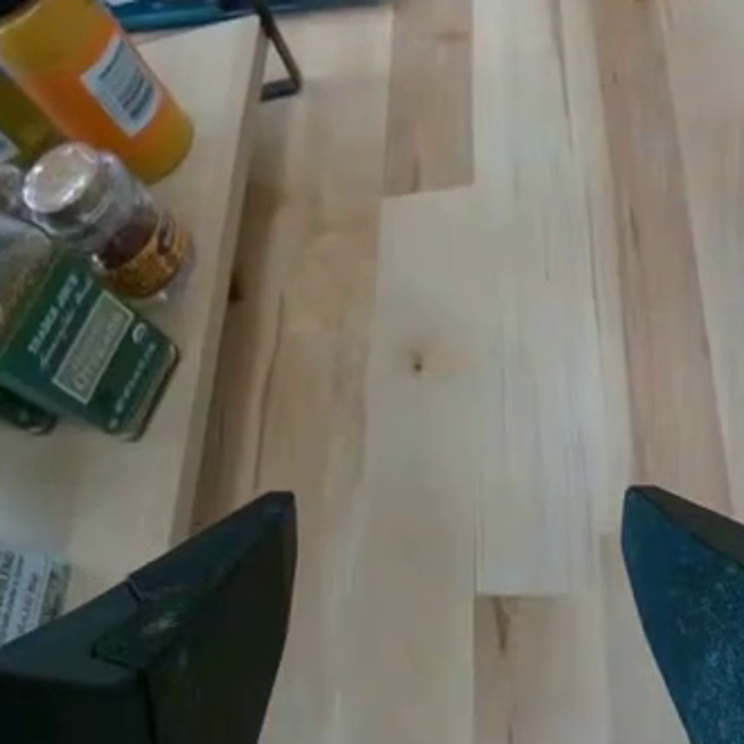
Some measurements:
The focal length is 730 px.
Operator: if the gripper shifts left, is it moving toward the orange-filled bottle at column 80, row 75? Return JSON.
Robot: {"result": true}
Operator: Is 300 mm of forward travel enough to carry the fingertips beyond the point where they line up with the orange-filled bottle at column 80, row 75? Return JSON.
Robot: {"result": true}
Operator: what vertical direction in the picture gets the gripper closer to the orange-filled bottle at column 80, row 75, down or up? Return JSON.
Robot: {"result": "up"}
